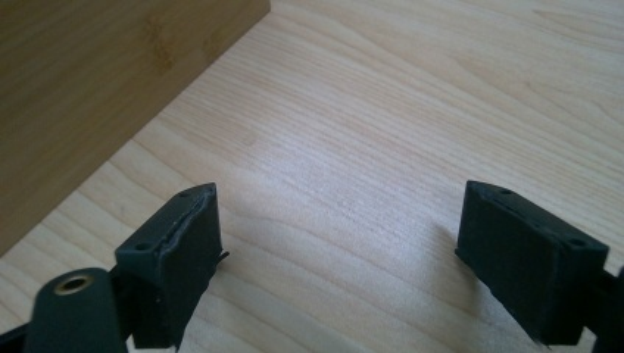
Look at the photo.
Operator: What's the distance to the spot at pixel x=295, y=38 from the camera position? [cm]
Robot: Roughly 15.9cm from the viewpoint.
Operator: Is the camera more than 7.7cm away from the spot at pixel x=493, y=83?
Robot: yes
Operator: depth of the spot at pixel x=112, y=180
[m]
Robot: 0.120m or so.
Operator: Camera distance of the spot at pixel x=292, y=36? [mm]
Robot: Looks like 160mm.
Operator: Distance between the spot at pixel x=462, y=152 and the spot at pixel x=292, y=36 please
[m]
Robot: The distance is about 0.099m.
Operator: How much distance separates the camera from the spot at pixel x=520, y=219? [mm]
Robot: Depth: 66mm.
